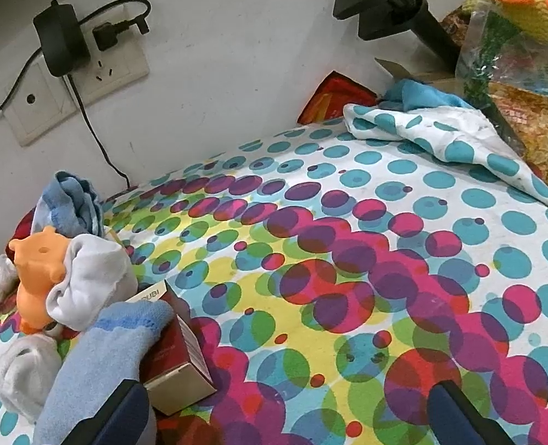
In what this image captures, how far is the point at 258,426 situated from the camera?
122 mm

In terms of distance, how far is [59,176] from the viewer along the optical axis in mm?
212

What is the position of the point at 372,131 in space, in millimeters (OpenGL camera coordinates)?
(89, 86, -297)

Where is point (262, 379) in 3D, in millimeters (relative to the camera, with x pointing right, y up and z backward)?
(-6, -70, -140)

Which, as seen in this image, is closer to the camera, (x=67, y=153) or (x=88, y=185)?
(x=88, y=185)

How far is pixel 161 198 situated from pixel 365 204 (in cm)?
20.0

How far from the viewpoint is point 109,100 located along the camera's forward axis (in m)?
0.316

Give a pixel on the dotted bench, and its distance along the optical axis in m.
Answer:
[399,271], 0.170 m

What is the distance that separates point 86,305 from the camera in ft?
0.580

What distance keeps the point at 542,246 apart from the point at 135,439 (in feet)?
0.725

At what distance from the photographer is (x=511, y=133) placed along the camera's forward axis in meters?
0.221

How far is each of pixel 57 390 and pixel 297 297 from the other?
0.422ft

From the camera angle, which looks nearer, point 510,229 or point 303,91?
point 510,229

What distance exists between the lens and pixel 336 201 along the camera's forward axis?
0.238m

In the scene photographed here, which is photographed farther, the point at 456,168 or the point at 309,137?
the point at 309,137

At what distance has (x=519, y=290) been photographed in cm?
13.6

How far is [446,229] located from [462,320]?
6.8 cm

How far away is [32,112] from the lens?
0.291 metres
